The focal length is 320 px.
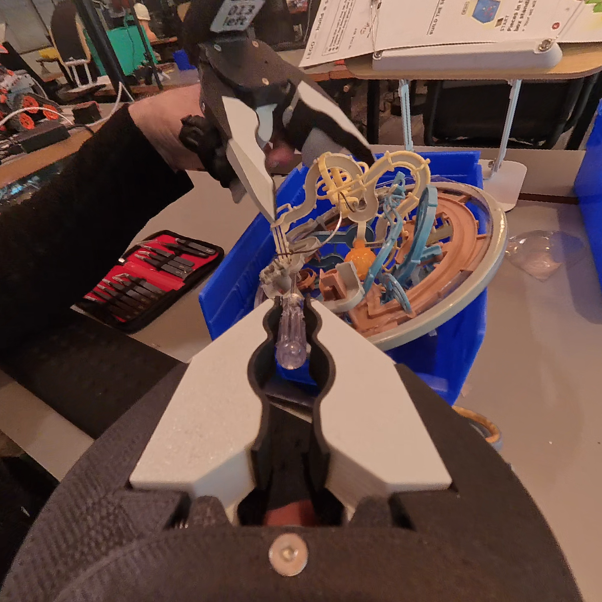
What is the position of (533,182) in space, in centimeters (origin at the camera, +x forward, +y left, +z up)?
(51.4, -34.6, 17.3)

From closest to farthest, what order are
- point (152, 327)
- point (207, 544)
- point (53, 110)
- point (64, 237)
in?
point (207, 544), point (64, 237), point (152, 327), point (53, 110)

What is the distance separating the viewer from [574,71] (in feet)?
1.195

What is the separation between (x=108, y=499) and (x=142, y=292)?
0.431 m

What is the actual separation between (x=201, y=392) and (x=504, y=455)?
0.844 ft

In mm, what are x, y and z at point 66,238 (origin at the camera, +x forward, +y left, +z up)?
(332, 242, 62)

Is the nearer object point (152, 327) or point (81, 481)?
point (81, 481)

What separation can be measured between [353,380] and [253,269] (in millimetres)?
270

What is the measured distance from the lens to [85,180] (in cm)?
32.0

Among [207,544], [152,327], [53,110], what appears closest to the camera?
[207,544]

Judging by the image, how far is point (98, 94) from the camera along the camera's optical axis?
8.159 feet

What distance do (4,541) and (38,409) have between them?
0.173m

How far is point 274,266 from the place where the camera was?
255 mm

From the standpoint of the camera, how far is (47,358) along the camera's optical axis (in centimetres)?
34.9

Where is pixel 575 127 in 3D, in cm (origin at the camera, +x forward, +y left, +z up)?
(161.0, -126.0, 78.4)

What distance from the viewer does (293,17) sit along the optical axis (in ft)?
12.529

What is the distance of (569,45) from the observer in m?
0.368

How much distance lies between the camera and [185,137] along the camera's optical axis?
270 millimetres

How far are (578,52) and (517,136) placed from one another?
1.186 m

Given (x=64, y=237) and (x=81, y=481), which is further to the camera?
(x=64, y=237)

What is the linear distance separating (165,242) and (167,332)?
0.664ft

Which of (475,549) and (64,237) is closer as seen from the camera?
(475,549)

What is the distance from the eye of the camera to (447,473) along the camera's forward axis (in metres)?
0.063
